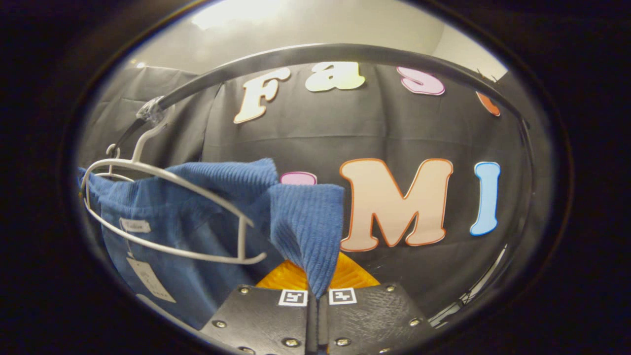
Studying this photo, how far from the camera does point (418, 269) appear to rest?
35.2cm

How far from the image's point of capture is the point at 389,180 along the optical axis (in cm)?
38.8

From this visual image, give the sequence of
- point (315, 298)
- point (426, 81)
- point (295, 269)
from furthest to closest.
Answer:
point (426, 81) > point (295, 269) > point (315, 298)

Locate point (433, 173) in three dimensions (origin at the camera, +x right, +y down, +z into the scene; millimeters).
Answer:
(326, -25, 354)

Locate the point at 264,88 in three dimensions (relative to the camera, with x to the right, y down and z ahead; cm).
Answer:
(-24.2, -48.9, 58.2)

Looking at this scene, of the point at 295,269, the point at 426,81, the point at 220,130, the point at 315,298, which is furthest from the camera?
the point at 220,130

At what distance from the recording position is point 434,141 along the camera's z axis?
0.36 metres

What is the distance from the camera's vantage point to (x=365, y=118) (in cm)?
44.0

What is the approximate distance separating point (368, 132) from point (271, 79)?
0.56 meters

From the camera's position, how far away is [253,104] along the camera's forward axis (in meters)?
0.58

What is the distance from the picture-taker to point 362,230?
0.41m

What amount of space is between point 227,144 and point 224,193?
0.60m

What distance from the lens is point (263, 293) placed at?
6.1 cm

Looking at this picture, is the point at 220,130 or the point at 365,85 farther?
the point at 220,130

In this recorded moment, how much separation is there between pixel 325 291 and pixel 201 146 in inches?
34.37

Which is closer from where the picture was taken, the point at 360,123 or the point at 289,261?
the point at 289,261

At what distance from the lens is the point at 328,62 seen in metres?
0.50

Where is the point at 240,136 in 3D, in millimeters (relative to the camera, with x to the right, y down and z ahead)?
(-322, -213, 581)

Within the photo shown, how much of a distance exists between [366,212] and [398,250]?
0.578ft

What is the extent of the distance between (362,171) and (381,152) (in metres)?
0.09

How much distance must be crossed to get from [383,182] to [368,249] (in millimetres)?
225

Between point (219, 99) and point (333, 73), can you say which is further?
point (219, 99)

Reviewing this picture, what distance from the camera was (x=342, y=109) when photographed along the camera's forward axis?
18.34 inches
